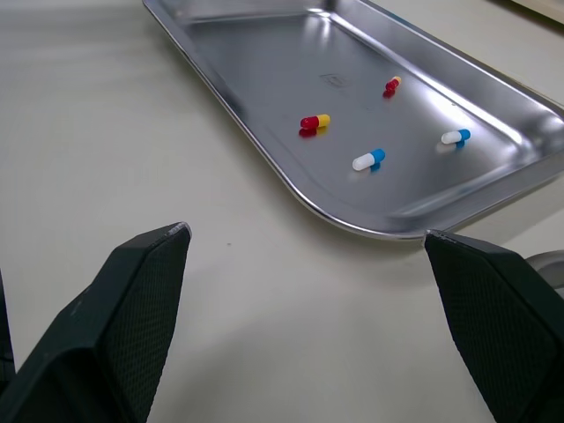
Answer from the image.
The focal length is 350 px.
the spot at pixel x=226, y=402 or the spot at pixel x=235, y=309 farther away: The spot at pixel x=235, y=309
depth reading for the spot at pixel x=323, y=290: 14 cm
lens-to-spot at pixel x=534, y=21 distance: 45 cm
the spot at pixel x=235, y=309 → the spot at pixel x=390, y=296 length: 7 cm
camera-to-spot at pixel x=387, y=204 distance: 18 cm
camera-to-spot at pixel x=390, y=296 distance: 15 cm
